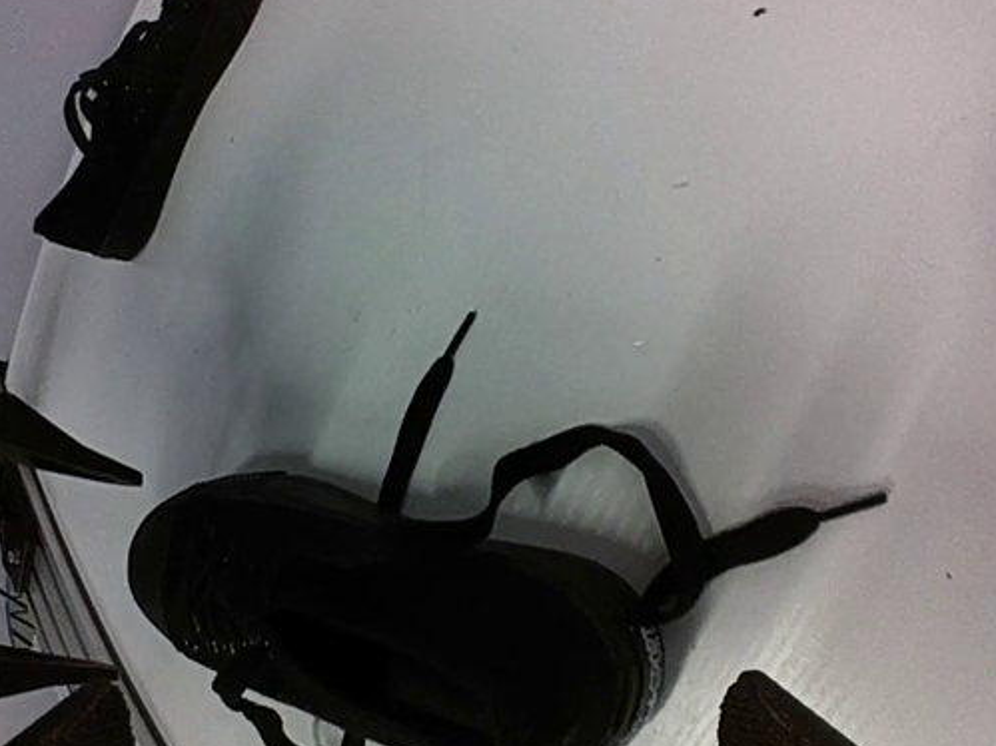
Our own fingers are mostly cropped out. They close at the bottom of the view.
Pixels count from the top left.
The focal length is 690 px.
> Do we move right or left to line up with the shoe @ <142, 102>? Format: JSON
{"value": "left"}
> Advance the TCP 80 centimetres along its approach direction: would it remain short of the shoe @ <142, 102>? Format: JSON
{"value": false}
